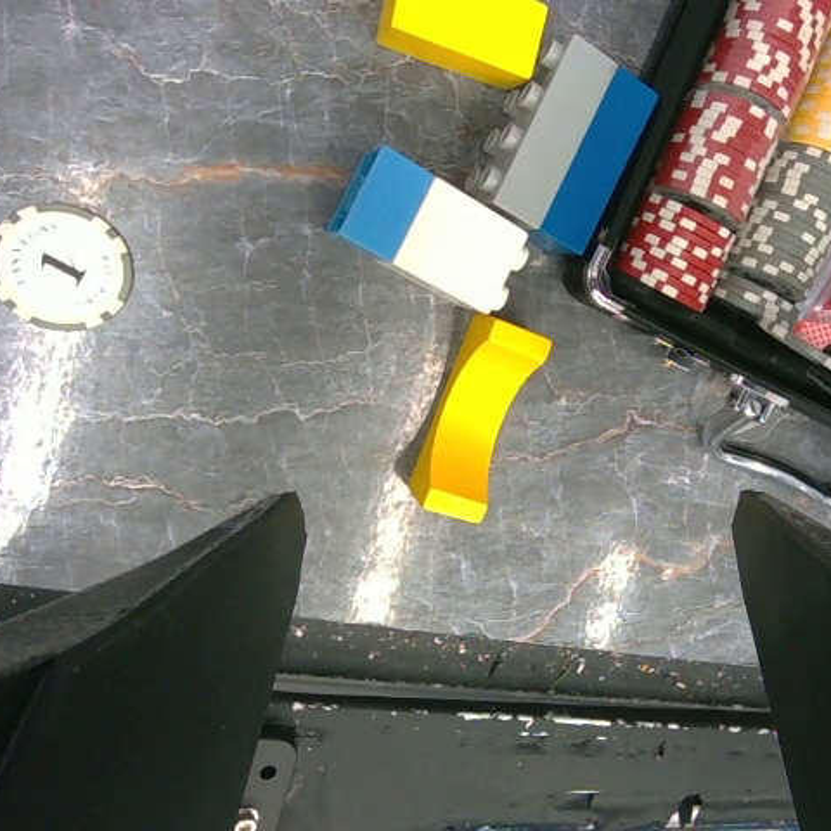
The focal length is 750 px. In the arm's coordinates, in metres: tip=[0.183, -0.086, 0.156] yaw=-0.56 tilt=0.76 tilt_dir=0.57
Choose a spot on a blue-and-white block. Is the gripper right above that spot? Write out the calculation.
Blue-and-white block: at (405, 215)
Where the gripper would land: (372, 392)
Gap right in the image ≈ 0.006 m
Gap up in the image ≈ 0.063 m
Image right, in the arm's axes = (cos(yaw), sin(yaw)) = (cos(-0.56), sin(-0.56)) = (0.847, -0.531)
Image up, in the arm's axes = (-sin(yaw), cos(yaw)) = (0.531, 0.847)
Move = gap right × image right + gap up × image up = 0.006 × (0.847, -0.531) + 0.063 × (0.531, 0.847) = (0.039, 0.050) m
Goal = tip + move = (0.183, -0.086) + (0.039, 0.050) = (0.222, -0.036) m
Length of the move = √(0.039² + 0.050²) = 0.063 m
Lined up (within 0.02 m)? 0.063 ≥ 0.02, so no
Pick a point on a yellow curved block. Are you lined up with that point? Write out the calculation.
Yellow curved block: at (502, 350)
Where the gripper would land: (372, 392)
Gap right in the image ≈ 0.044 m
Gap up in the image ≈ 0.016 m
Image right, in the arm's axes = (cos(yaw), sin(yaw)) = (cos(-0.56), sin(-0.56)) = (0.847, -0.531)
Image up, in the arm's axes = (-sin(yaw), cos(yaw)) = (0.531, 0.847)
Move = gap right × image right + gap up × image up = 0.044 × (0.847, -0.531) + 0.016 × (0.531, 0.847) = (0.046, -0.010) m
Goal = tip + move = (0.183, -0.086) + (0.046, -0.010) = (0.229, -0.096) m
Length of the move = √(0.046² + (-0.010)²) = 0.047 m
Lined up (within 0.02 m)? 0.047 ≥ 0.02, so no
